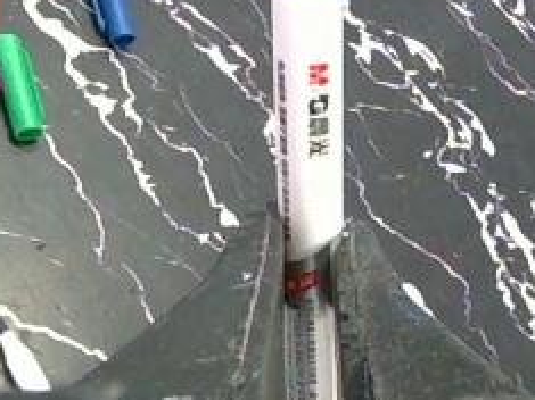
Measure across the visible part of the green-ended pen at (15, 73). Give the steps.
Real size ≈ 4.3 cm
Edges: (5, 34), (32, 140)
Size in pixels = √((32 - 5)² + (140 - 34)²) = 109 px
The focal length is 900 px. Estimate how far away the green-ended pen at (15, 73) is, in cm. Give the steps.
Depth = focal length × real size / size in pixels = 900 × 4.3 / 109 = 35.5 cm
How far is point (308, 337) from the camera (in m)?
0.146
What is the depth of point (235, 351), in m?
0.091
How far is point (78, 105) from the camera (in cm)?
35.7
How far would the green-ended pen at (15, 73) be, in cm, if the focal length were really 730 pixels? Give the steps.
Depth = focal length × real size / size in pixels = 730 × 4.3 / 109 = 28.8 cm
